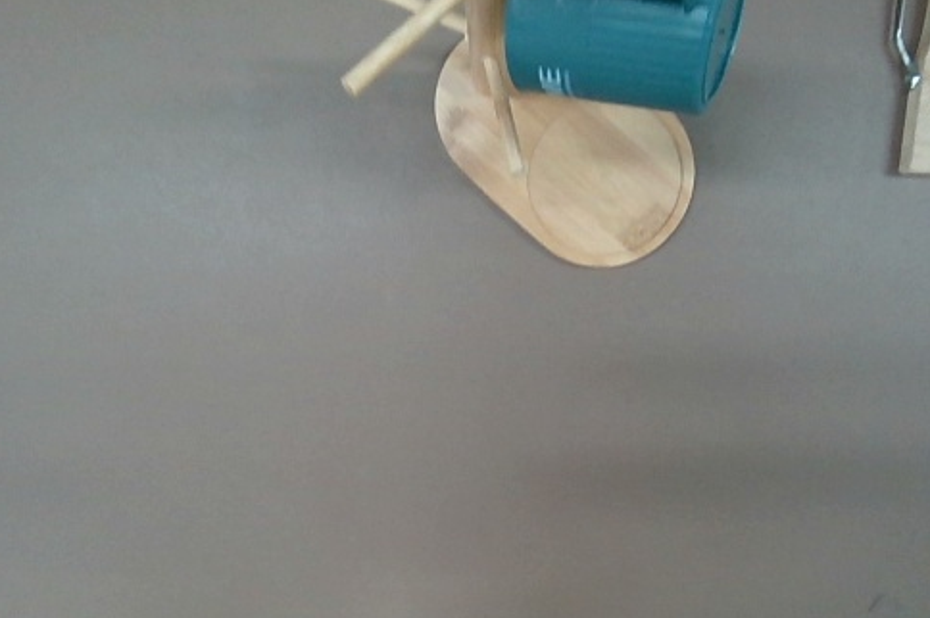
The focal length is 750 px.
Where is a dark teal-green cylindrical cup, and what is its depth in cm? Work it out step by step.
Position in the image: (636, 27)
Endpoints: (506, 31), (736, 31)
Apparent size = 736 − 506 = 230 px
Real size ≈ 11.0 cm
Depth = focal length × real size / apparent size = 750 × 11.0 / 230 = 35.9 cm
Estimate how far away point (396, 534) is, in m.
0.654
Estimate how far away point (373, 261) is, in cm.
60.6
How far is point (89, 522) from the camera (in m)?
0.665
